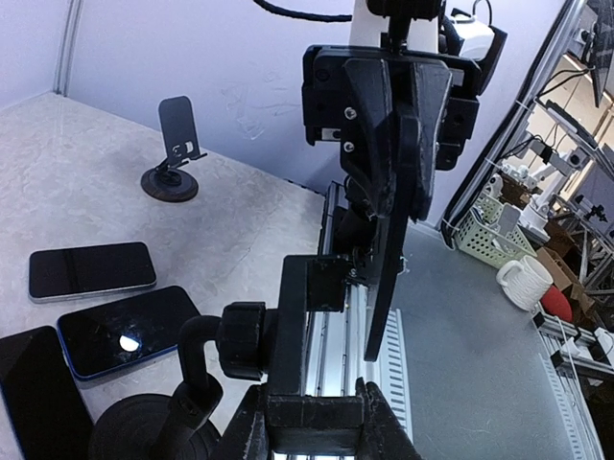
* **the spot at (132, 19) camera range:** 58 cm
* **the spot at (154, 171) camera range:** 50 cm
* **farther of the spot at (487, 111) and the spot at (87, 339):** The spot at (487, 111)
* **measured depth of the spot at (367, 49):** 17 cm
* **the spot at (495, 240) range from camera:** 69 cm
